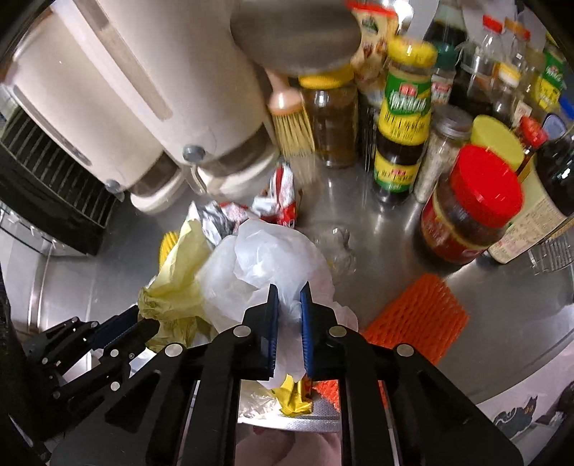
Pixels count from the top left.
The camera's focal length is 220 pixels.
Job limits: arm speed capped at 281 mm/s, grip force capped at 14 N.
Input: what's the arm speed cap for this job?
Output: The arm speed is capped at 281 mm/s.
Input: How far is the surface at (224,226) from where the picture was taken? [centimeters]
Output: 24.9 cm
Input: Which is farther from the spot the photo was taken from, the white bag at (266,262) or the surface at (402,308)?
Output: the surface at (402,308)
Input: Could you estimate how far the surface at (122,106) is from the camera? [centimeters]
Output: 19.7 cm
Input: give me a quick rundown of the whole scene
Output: A black gripper is reaching over a grey metallic surface, with crumpled plastic and wrappers bunched up in front of it. Jars and bottles with different coloured lids stand along the back and right, and big white cylindrical objects are at the upper left. An orange-red flat piece lies to the right of the crumpled plastic.
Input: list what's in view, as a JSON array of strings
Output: ["black gripper", "crumpled white plastic bag", "pale yellow crumpled wrapper", "orange-red flat piece", "jar with red lid", "bottle with yellow cap", "brush with pale bristles", "assorted jars and bottles", "large white cylindrical objects", "metallic surface"]
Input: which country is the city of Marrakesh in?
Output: Marrakesh is in Morocco.
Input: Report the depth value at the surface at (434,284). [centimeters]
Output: 16.5 cm
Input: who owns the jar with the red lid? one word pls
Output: Unknown
